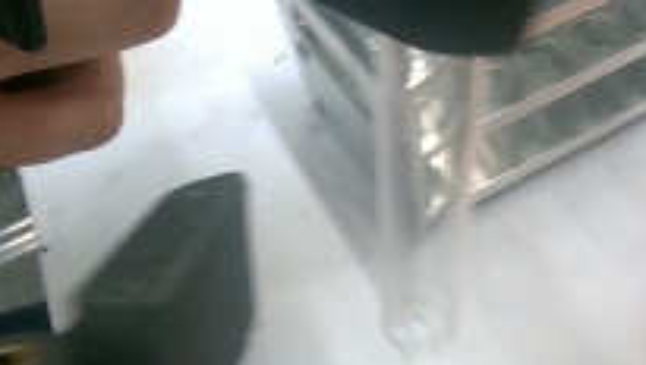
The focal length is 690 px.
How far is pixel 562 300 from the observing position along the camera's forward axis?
0.21 metres

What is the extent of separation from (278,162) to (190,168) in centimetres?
4.0

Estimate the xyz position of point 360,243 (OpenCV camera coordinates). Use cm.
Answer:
(1.5, 2.3, 25.3)

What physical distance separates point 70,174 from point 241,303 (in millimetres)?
247

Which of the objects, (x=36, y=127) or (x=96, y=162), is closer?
(x=36, y=127)

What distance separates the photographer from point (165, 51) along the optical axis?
14.73 inches

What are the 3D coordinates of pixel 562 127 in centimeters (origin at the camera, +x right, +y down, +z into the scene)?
(8.9, -2.1, 24.6)

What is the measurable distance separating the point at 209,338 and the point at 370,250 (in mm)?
167

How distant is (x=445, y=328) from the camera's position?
0.721 feet

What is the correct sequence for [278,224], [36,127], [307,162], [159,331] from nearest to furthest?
[159,331]
[36,127]
[278,224]
[307,162]

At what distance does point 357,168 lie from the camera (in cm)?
27.9

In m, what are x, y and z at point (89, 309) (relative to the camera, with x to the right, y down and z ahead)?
(-0.024, 0.014, 0.074)

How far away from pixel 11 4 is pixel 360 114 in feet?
0.45

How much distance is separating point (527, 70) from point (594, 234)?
62 millimetres

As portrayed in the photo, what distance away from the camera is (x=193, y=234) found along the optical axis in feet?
0.29

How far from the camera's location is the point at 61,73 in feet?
0.52

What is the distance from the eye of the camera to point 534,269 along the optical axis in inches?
8.94

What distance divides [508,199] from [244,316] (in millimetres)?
171

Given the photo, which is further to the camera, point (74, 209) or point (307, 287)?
point (74, 209)

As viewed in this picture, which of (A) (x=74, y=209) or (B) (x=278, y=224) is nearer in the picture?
(B) (x=278, y=224)

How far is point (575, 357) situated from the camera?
0.660 ft

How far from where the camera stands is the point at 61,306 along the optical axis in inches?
10.69

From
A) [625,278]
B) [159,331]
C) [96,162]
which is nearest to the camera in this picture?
[159,331]
